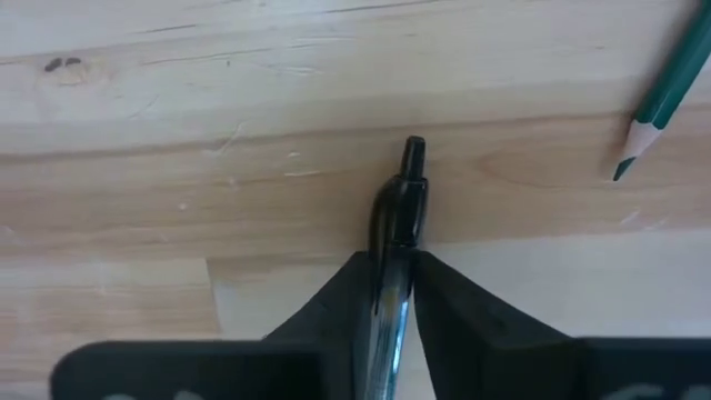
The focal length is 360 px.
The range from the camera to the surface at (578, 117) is 96 millimetres.
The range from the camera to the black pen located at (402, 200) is 98 millimetres.
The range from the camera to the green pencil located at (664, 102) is 92 millimetres.
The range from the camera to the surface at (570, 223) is 104 millimetres.
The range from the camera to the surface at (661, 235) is 104 millimetres.
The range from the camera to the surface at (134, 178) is 103 millimetres.
